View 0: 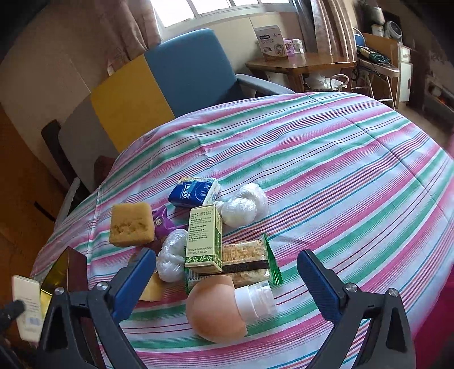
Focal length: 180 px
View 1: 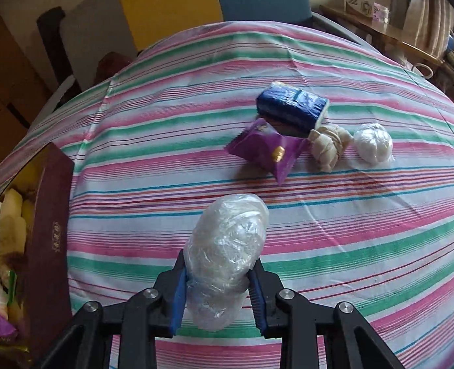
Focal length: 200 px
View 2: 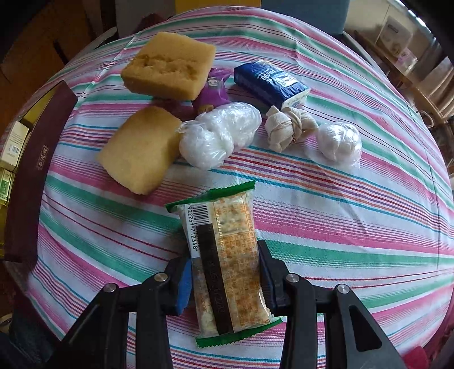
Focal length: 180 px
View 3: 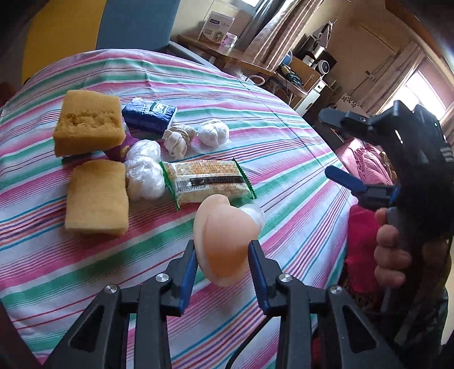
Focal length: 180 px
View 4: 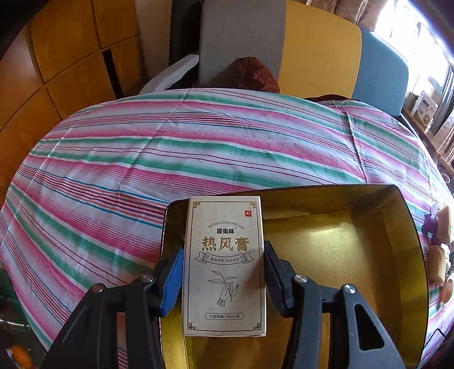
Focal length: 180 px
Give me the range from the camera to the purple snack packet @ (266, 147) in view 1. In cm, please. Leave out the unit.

16.7

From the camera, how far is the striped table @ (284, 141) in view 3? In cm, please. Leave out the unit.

37.3

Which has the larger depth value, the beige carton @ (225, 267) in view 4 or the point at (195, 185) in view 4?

point at (195, 185) in view 4

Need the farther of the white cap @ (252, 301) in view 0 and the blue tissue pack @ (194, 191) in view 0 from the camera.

blue tissue pack

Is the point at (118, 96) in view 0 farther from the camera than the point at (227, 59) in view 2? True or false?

true

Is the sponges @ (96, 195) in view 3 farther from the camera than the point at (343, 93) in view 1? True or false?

false

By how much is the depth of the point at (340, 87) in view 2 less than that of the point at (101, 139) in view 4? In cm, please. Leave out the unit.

5.9

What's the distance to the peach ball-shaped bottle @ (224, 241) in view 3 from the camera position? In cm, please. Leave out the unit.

11.9

